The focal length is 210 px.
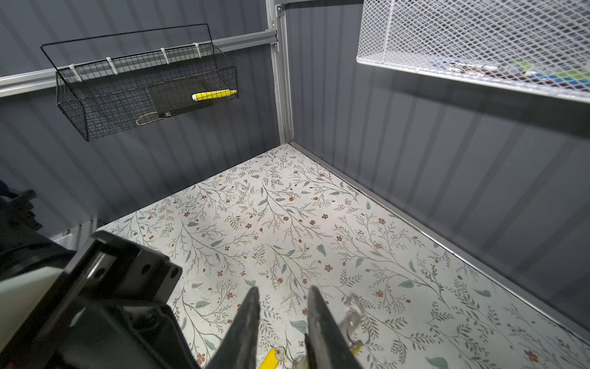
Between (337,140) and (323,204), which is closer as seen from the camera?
(323,204)

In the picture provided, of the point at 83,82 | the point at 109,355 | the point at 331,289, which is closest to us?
the point at 109,355

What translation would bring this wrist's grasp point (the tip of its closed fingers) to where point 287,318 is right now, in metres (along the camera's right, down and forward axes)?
(0.007, 0.199, 0.304)

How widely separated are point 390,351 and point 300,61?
0.746 meters

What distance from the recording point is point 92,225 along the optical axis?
639 millimetres

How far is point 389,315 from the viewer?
0.385 metres

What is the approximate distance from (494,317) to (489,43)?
1.376ft

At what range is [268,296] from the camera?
0.431 meters

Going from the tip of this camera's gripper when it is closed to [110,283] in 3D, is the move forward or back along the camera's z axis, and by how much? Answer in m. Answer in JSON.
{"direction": "forward", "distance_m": 0.033}

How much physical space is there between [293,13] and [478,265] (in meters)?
0.782

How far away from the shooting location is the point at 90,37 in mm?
482

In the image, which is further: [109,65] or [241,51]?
[241,51]

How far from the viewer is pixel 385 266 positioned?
454 mm

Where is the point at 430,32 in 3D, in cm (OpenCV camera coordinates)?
(20.4, -19.2, 28.9)

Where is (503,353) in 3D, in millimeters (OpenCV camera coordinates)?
(352, 260, 332)

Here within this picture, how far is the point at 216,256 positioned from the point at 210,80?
1.554ft

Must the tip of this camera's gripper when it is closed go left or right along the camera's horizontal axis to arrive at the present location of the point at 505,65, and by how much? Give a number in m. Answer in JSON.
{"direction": "right", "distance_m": 0.262}

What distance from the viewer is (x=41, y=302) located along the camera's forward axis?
105mm

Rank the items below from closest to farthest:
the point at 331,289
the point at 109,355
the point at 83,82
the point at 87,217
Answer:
the point at 109,355 < the point at 331,289 < the point at 83,82 < the point at 87,217

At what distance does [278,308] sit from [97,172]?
0.633m

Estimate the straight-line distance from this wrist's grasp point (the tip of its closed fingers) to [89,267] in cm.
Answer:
11.1

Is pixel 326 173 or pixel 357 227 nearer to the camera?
pixel 357 227

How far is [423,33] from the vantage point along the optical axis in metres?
0.294

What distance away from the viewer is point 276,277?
46.0 centimetres

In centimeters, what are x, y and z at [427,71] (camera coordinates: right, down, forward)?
(20.4, -14.4, 29.3)

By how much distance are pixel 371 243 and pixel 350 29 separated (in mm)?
491

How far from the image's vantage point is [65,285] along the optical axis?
11.1cm
